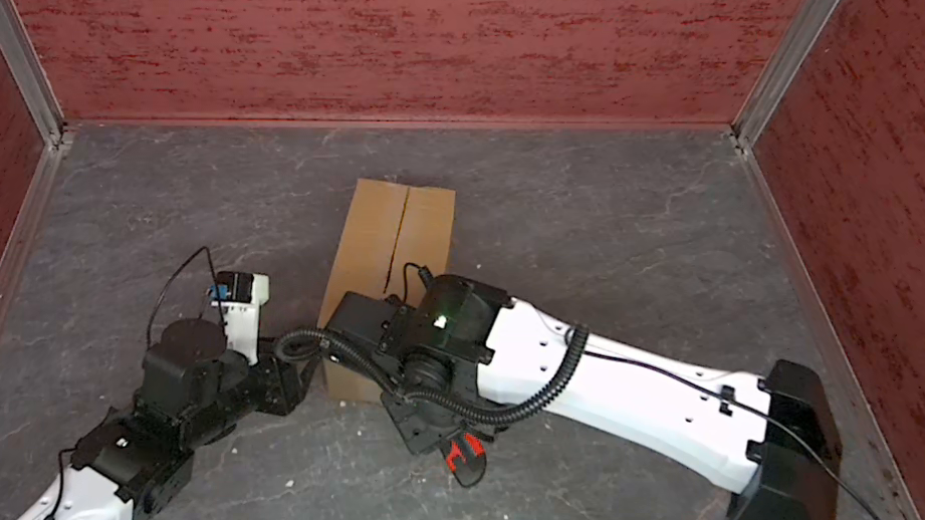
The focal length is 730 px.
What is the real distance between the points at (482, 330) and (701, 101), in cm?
90.1
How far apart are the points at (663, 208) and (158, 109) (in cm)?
84.4
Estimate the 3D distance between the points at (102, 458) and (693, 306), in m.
0.80
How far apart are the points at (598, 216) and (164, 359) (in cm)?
74.4
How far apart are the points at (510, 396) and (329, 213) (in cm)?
64.3
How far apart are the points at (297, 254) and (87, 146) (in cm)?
42.2
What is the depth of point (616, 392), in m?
0.48
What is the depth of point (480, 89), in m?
1.21
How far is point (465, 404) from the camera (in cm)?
53.5
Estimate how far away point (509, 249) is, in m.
1.08
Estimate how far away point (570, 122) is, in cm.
127.6
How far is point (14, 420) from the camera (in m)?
0.91
